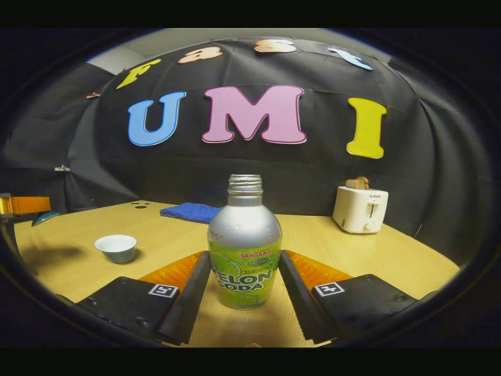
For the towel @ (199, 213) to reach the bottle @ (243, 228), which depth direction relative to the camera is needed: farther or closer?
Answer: closer
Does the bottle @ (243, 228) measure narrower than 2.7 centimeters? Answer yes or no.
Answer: no
